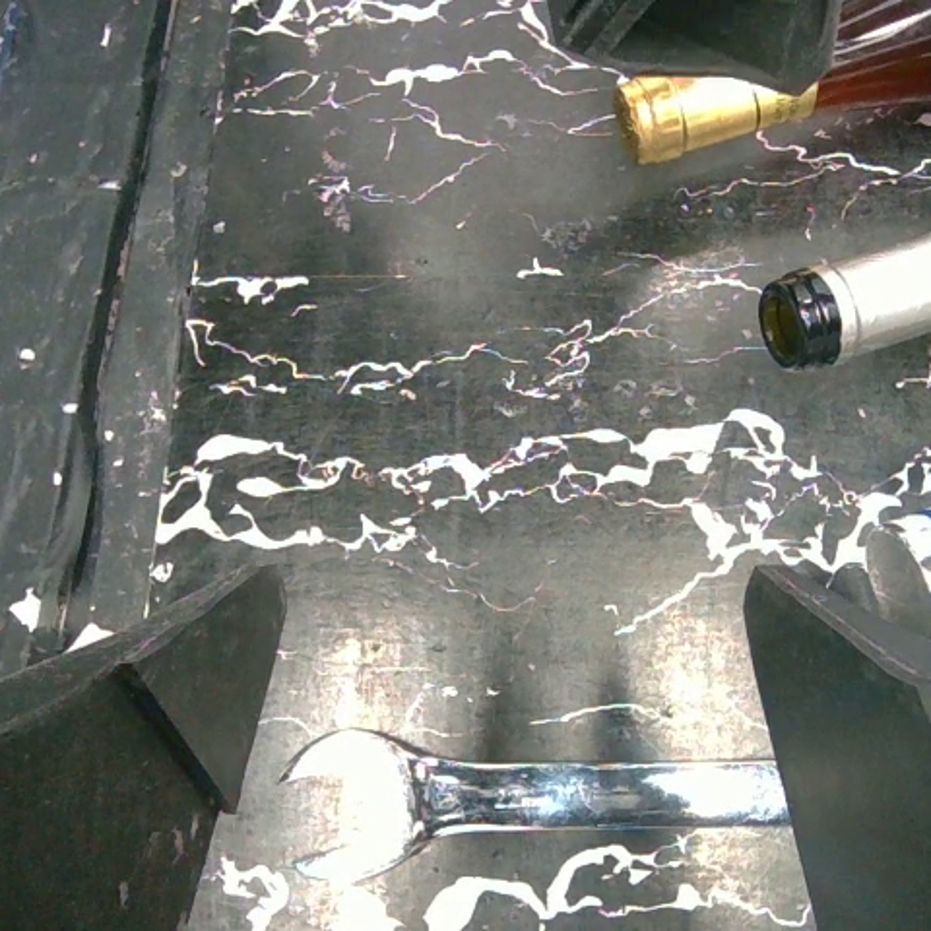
Which direction, left or right, is a sideways-moving arm going if it passes over the wine bottle seen at (x=924, y=49) before the wrench seen at (x=421, y=796)?
=> Left
If pixels are streamed from the bottom row upward, does the wrench seen at (x=421, y=796) arrive after the wine bottle seen at (x=924, y=49)?
=> No
After mirroring the image left-to-right, would the wrench seen at (x=421, y=796) sit to the right or left of the wine bottle seen at (x=924, y=49)?
=> Right
